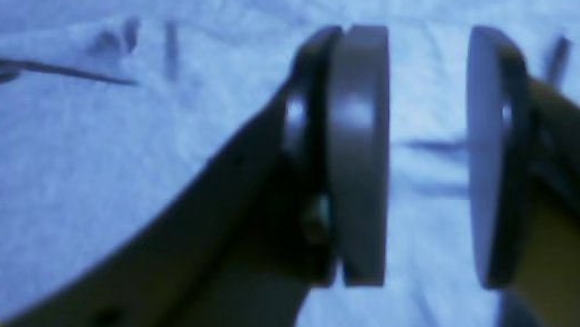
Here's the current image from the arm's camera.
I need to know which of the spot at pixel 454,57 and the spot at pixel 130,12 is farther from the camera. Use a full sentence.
In this photo, of the spot at pixel 454,57 and the spot at pixel 130,12, the more distant one is the spot at pixel 130,12.
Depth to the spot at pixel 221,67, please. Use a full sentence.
The camera depth at the spot at pixel 221,67 is 29.2 centimetres.
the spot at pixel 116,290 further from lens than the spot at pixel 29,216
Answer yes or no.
no
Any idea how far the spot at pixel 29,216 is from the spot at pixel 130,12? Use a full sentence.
distance from the spot at pixel 29,216 to the spot at pixel 130,12 is roughly 10.6 centimetres
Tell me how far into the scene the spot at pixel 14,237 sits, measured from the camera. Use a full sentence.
By my estimate, the spot at pixel 14,237 is 32.3 centimetres from the camera.
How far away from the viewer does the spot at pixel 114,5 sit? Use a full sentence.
The spot at pixel 114,5 lies at roughly 32.2 centimetres from the camera.
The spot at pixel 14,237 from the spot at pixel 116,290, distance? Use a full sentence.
The Euclidean distance from the spot at pixel 14,237 to the spot at pixel 116,290 measures 27.7 centimetres.
